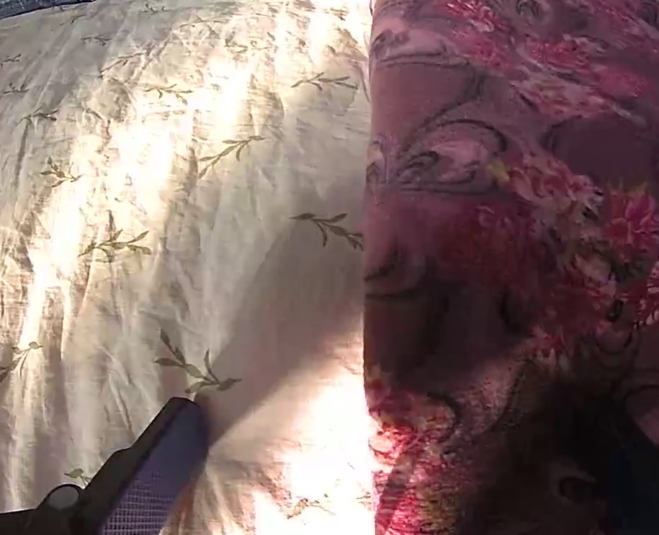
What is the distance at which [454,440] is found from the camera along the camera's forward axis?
0.255 ft

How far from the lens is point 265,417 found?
116 mm

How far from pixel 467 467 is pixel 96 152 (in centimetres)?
17.9

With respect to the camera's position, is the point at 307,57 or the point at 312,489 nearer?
the point at 312,489

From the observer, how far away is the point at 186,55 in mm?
203

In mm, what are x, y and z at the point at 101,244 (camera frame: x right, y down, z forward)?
(-84, -9, 147)

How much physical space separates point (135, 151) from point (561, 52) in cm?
16.8

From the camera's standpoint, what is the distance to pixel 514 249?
0.09m

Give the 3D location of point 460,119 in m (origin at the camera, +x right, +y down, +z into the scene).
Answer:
(0.032, -0.038, 0.105)

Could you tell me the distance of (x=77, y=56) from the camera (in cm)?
20.2

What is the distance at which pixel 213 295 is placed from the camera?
0.14m

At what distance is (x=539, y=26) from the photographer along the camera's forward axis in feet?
0.44

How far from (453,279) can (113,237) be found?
0.398ft

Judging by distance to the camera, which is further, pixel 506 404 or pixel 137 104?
pixel 137 104

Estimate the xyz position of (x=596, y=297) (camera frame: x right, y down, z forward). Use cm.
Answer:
(6.2, 0.7, 9.0)

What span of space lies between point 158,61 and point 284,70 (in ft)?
0.24

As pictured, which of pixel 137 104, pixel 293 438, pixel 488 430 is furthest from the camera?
pixel 137 104

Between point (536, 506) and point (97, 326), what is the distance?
5.38 inches

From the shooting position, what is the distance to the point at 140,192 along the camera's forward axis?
156 millimetres

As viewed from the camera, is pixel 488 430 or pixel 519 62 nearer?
pixel 488 430

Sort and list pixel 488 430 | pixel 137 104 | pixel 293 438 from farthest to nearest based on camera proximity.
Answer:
pixel 137 104
pixel 293 438
pixel 488 430

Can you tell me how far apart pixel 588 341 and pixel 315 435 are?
0.07 m

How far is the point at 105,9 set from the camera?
231 millimetres
